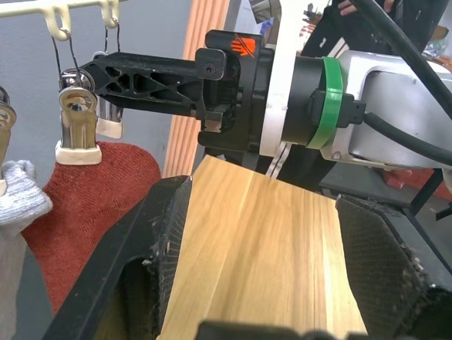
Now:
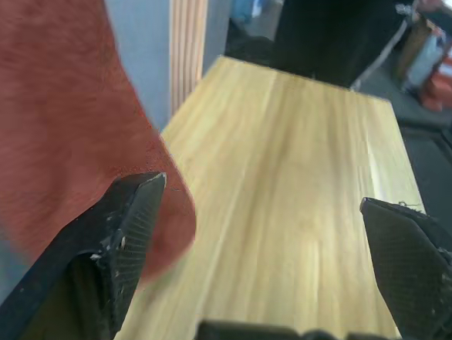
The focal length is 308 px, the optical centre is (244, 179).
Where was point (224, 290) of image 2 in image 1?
out of view
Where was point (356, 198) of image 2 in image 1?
[319, 301]
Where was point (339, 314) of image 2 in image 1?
out of view
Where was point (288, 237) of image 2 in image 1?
hidden
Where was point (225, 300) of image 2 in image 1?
out of view
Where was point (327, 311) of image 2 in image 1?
out of view
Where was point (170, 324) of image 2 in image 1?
out of view
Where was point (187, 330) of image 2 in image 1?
out of view
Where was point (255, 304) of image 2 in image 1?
out of view
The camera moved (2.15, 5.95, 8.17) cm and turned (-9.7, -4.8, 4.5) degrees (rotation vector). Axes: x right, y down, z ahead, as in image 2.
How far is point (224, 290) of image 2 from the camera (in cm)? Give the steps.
Match in image 1: out of view, so can't triangulate
Depth by eye ~ 24.1 cm
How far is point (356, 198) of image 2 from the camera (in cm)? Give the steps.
Match in image 1: (319, 301)
Lens distortion: small
Corrected for the turn = (319, 301) rotated by (9.7, 4.8, -4.5) degrees = (350, 239)
Shift in y = 239 - 198 = 41 px
Pixels from centre = 239 - 179 = 60 px
Depth = (focal length * move down - pixels from centre * move ahead) / shift = (308 * 5.95 - 60 * 8.17) / 41 = (1832.6 - 490.2) / 41 = 1342.4 / 41 = 32.7 cm
